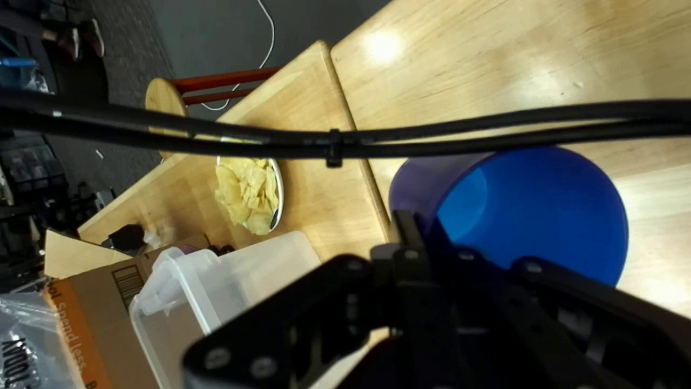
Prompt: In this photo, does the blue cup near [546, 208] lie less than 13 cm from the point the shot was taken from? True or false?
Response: false

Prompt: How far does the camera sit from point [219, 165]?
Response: Roughly 52.9 cm from the viewpoint.

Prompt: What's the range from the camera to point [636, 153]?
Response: Point [636, 153] sits about 23.3 cm away.

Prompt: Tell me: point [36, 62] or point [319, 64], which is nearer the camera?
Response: Point [319, 64] is in front.

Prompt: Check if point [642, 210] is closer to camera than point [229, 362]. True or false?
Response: false

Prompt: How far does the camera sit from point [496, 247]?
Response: 21.0 cm, roughly.

